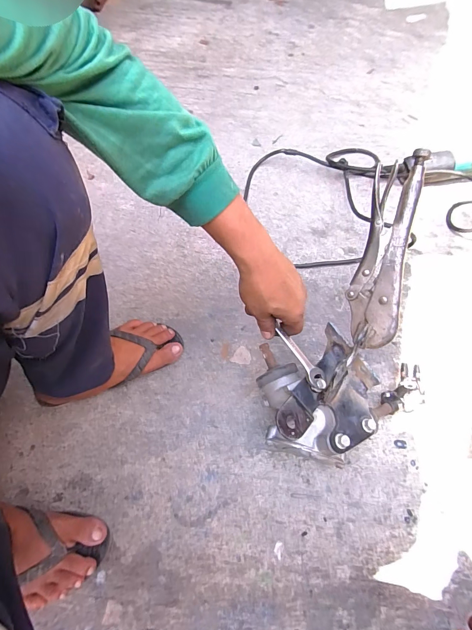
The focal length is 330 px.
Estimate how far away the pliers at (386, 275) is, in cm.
37.2
